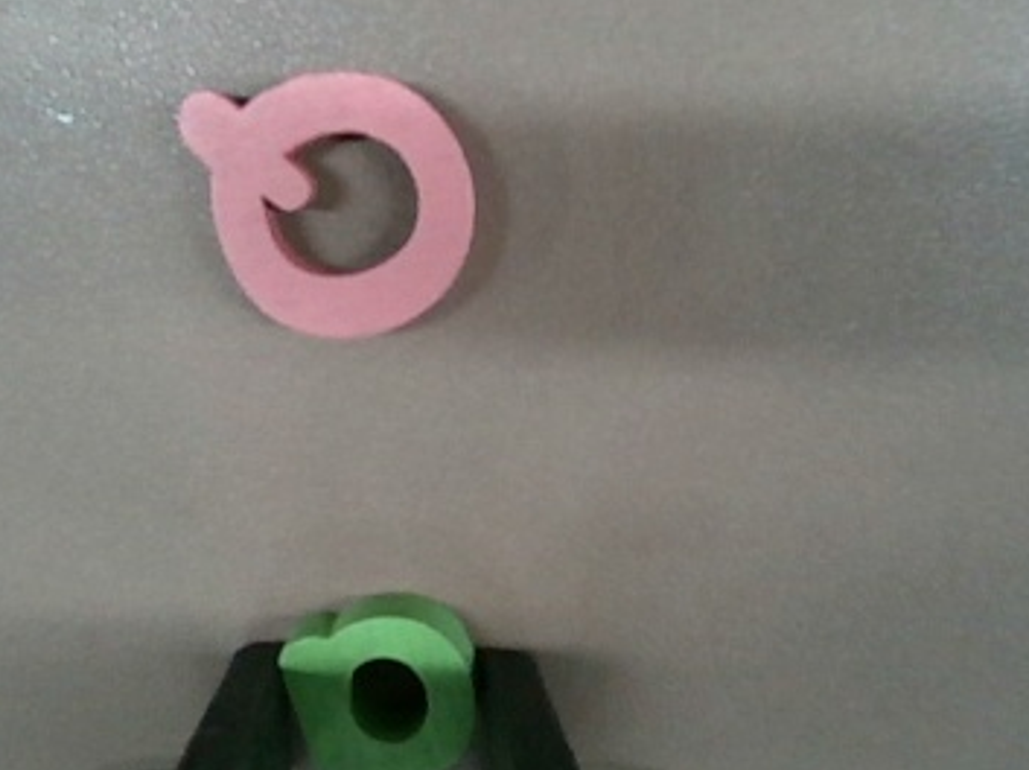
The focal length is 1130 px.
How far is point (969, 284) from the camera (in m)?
0.143
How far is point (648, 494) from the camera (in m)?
0.150
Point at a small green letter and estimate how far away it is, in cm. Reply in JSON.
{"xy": [377, 672], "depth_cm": 15.5}
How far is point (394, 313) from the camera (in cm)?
14.0
